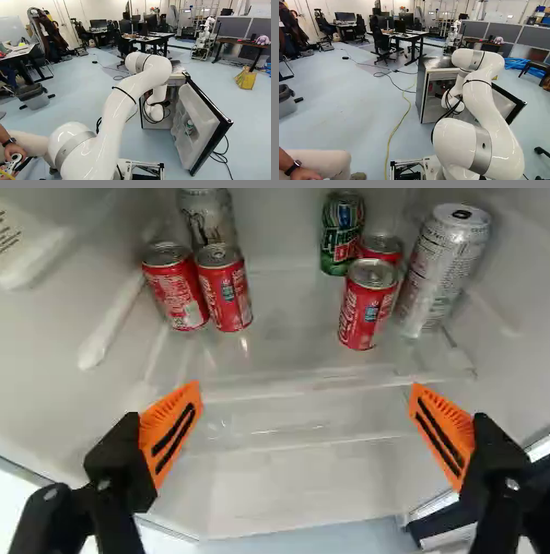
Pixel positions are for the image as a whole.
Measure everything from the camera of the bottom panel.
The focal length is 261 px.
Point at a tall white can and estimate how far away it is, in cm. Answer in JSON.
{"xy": [442, 269], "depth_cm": 27.3}
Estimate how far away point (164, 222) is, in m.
0.374
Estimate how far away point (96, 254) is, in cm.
23.8
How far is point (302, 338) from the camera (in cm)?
51.9
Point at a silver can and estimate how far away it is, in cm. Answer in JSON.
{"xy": [208, 213], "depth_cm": 31.2}
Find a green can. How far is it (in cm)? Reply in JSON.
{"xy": [340, 236], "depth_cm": 39.4}
